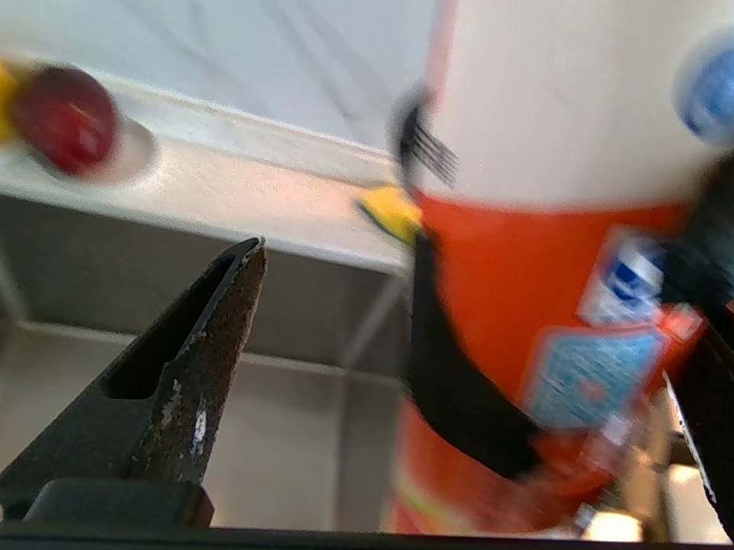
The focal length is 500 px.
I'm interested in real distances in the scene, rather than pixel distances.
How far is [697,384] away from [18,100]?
487 millimetres

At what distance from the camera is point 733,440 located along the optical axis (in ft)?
0.275

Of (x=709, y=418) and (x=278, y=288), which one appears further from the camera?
(x=278, y=288)

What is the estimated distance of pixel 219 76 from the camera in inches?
17.60

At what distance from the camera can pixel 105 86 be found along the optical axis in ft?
1.489

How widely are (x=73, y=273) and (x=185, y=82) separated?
211mm

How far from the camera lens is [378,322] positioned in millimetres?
537

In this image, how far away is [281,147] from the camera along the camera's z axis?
19.68 inches

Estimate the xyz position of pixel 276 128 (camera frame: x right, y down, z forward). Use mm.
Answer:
(-86, -140, 485)

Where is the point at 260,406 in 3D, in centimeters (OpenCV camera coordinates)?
(-12.8, 15.9, 61.0)

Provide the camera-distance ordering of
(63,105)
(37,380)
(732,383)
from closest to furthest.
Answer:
(732,383)
(63,105)
(37,380)

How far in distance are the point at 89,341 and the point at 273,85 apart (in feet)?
1.142

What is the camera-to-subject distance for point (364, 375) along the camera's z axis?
569 mm

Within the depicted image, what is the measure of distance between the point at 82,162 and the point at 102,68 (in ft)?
0.289

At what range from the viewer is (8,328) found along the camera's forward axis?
0.534 meters

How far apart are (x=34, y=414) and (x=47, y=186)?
254 millimetres

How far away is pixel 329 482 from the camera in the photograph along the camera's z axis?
56.5 cm

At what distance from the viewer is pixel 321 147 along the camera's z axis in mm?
501

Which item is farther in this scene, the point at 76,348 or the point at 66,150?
the point at 76,348

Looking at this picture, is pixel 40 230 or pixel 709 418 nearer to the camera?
pixel 709 418

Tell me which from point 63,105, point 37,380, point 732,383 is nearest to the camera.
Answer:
point 732,383

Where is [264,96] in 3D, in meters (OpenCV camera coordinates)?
(-0.093, -0.163, 0.462)

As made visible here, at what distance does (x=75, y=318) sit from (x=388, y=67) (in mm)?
409
